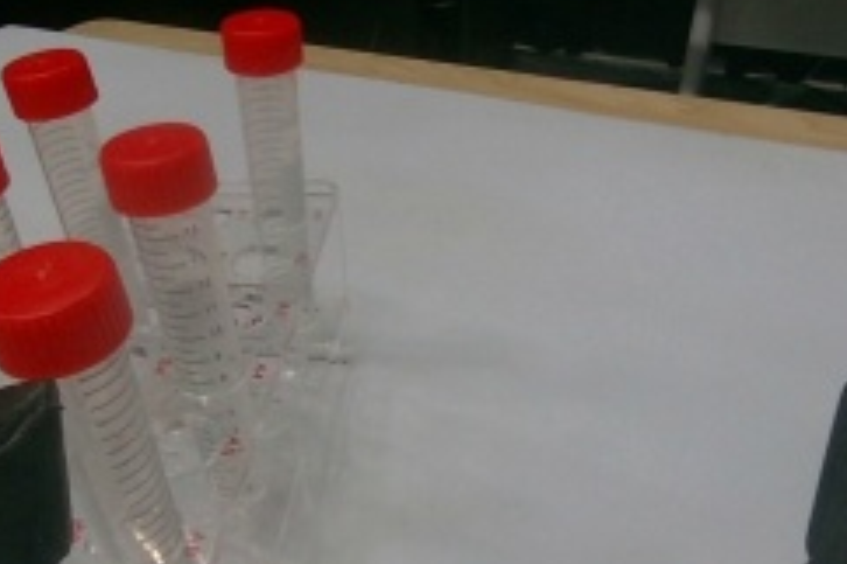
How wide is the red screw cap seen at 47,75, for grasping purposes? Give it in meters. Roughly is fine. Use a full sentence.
Edge to edge, the red screw cap seen at 47,75 spans 0.02 m.
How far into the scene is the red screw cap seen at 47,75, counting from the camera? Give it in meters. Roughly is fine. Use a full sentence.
Along the camera's viewing axis, the red screw cap seen at 47,75 is 0.18 m out.
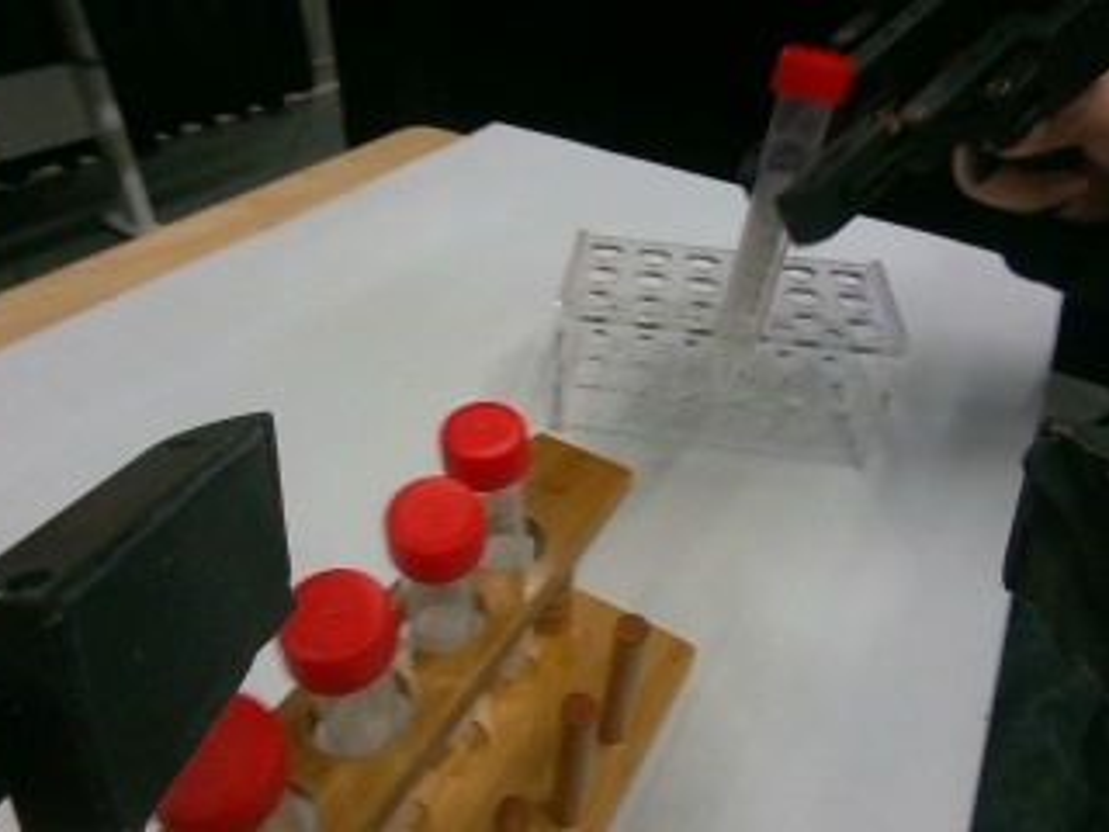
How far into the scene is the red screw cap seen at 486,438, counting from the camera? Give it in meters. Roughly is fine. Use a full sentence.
Along the camera's viewing axis, the red screw cap seen at 486,438 is 0.17 m out.
